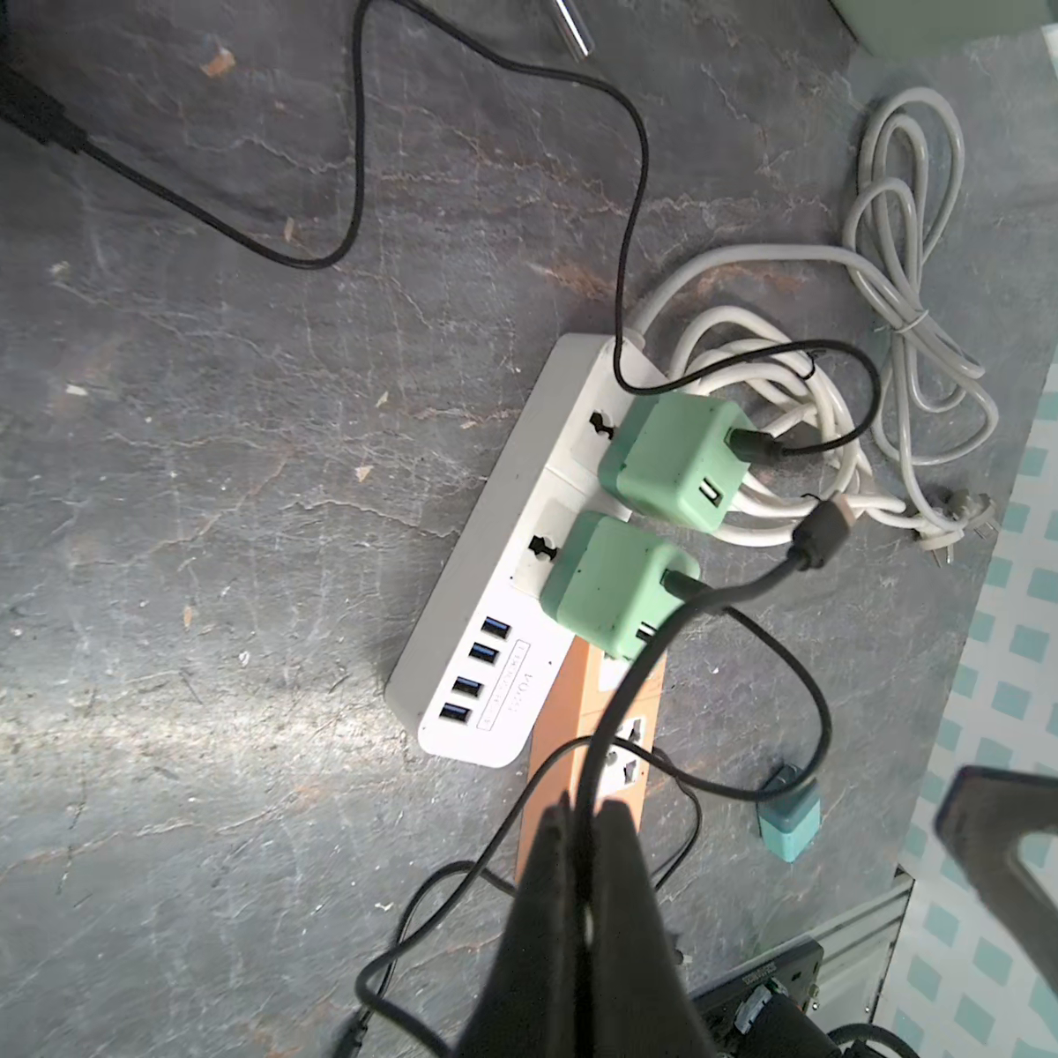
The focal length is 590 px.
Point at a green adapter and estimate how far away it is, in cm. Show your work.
Position in the image: (605, 597)
Edge pixels: (583, 637), (646, 531)
Span in the image = √((646 − 583)² + (637 − 531)²) = 123 px
True span ≈ 4.0 cm
Distance from the camera = focal length × true span ÷ span in the image = 590 × 4.0 ÷ 123 = 19.2 cm
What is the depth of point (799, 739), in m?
0.434
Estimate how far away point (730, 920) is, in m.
0.425
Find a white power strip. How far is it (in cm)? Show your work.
Position in the image: (476, 670)
Edge pixels: (436, 754), (615, 383)
Span in the image = √((615 − 436)² + (754 − 383)²) = 412 px
True span ≈ 14.2 cm
Distance from the camera = focal length × true span ÷ span in the image = 590 × 14.2 ÷ 412 = 20.3 cm
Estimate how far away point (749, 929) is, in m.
0.448
